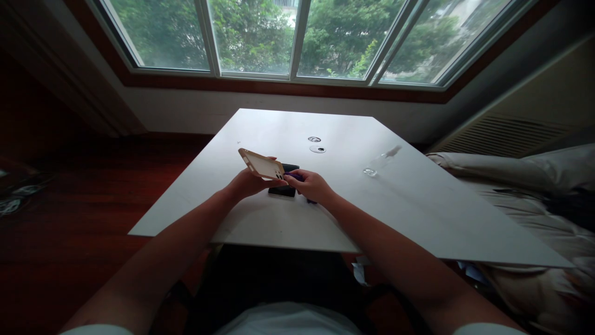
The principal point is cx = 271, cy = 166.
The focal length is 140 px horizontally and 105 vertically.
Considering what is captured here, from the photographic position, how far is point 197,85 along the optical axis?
54.41 inches

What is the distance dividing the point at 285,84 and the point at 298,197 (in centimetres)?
155.3

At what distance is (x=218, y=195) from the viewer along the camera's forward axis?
310 mm

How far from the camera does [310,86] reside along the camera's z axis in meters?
1.45

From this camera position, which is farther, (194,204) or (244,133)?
(244,133)

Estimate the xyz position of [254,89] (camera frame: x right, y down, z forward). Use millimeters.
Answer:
(-175, -1032, 1468)

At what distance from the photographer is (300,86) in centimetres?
143.4

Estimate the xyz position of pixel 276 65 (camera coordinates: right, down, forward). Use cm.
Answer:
(22.2, -692.1, 750.9)

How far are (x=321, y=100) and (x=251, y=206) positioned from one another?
185.9 cm

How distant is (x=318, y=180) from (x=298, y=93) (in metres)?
1.62

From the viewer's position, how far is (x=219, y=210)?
296 millimetres

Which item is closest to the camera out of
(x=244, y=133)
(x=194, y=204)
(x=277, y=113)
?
(x=194, y=204)

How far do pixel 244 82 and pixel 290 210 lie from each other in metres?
1.57

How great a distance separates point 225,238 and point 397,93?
2.25 m

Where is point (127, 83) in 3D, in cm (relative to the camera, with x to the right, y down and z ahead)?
(-133.8, -102.0, 134.0)

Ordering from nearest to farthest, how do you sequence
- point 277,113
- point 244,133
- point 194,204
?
point 194,204 → point 244,133 → point 277,113

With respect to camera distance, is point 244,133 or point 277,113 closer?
point 244,133

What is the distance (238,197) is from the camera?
31.2 centimetres

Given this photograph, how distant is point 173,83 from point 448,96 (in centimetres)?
282.6

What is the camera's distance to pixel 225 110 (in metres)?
1.75

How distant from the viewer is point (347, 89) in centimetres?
145.4

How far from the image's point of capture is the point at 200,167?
485 mm
